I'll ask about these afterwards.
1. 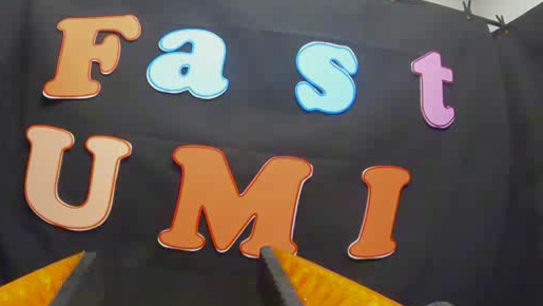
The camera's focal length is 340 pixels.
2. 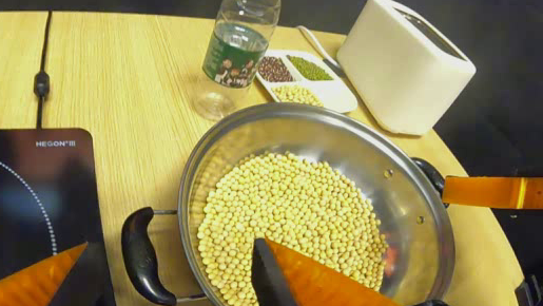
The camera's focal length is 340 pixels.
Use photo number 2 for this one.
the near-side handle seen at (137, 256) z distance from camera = 7 inches
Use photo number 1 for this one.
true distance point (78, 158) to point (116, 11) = 21 inches
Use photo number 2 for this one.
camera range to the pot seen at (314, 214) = 13 inches
